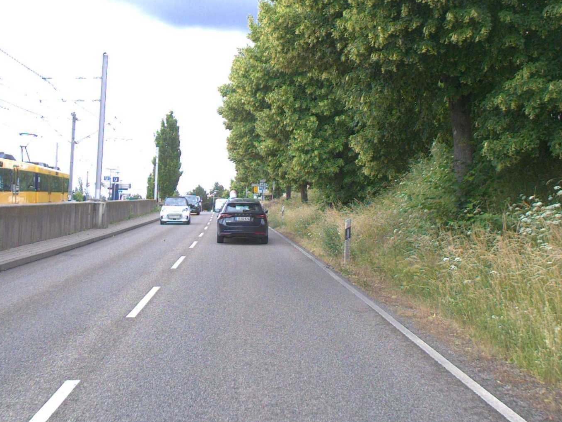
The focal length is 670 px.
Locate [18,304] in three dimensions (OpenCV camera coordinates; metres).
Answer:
(-3.77, 1.29, 9.51)

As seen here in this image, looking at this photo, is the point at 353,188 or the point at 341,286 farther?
the point at 353,188

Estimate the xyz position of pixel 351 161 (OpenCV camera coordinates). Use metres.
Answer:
(2.82, -1.90, 26.97)

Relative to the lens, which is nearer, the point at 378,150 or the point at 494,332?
the point at 494,332

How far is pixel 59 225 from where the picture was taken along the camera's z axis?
21445 millimetres

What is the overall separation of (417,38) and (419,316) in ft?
14.8

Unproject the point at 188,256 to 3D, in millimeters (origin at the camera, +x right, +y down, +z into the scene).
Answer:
(-2428, 1141, 17500)

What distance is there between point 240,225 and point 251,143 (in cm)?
2062

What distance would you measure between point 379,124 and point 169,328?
8372 mm

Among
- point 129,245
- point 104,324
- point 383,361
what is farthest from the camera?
point 129,245

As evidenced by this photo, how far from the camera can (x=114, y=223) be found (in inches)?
1273

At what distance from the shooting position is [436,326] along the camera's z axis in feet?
26.8

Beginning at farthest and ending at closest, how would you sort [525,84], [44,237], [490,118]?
[44,237], [490,118], [525,84]

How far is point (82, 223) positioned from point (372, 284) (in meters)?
15.7

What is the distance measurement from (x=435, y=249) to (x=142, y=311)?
5.40 metres

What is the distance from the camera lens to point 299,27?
11951 mm

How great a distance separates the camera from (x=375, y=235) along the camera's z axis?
650 inches

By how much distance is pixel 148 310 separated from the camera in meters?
9.21

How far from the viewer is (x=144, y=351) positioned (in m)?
6.80

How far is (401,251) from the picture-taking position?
13454 mm

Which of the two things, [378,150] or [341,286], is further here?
[378,150]

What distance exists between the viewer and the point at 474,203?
41.9ft

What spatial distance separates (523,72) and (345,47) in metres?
3.13
